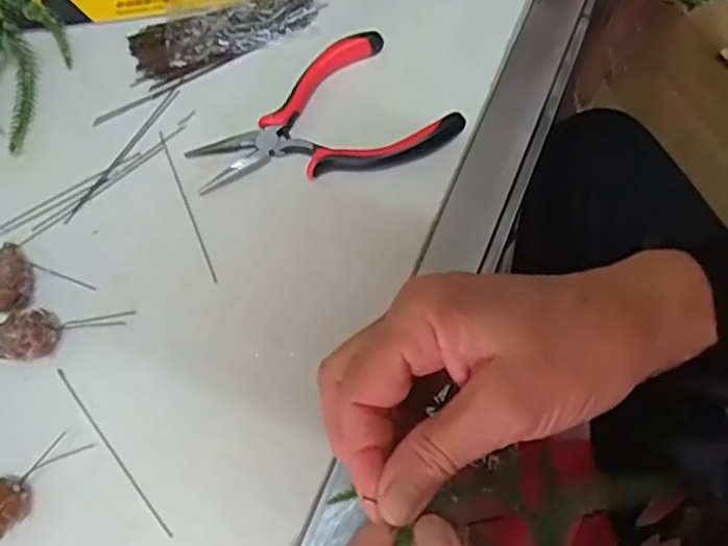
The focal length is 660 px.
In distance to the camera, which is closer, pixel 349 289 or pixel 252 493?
pixel 252 493

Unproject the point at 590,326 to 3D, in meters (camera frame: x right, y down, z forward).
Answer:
(0.073, 0.017, 0.214)

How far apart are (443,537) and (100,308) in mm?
211

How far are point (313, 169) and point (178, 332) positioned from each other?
109 millimetres

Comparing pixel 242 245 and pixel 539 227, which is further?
pixel 539 227

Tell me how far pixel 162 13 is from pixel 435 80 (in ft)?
0.558

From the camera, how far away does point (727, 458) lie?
0.221m

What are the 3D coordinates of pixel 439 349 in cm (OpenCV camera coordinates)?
(2.6, 2.6, 22.6)

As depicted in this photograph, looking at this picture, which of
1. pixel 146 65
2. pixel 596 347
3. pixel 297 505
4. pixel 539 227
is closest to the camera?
pixel 596 347

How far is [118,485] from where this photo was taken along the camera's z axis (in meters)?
0.306

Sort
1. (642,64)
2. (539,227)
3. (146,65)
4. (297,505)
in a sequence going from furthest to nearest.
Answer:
1. (642,64)
2. (539,227)
3. (146,65)
4. (297,505)

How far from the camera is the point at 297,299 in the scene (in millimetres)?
336

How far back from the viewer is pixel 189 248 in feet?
1.149

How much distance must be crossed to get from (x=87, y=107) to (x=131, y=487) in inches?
8.53

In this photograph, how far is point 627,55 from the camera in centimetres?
80.1

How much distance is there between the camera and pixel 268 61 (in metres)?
0.384

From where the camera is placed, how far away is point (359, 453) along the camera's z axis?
232 mm

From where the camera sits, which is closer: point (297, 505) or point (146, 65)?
point (297, 505)

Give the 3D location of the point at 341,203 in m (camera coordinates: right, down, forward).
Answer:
(-0.012, -0.037, 0.354)

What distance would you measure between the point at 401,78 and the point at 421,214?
8.9cm

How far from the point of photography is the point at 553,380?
0.698 ft

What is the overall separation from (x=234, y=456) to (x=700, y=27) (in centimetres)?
69.0

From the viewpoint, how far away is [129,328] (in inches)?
13.18
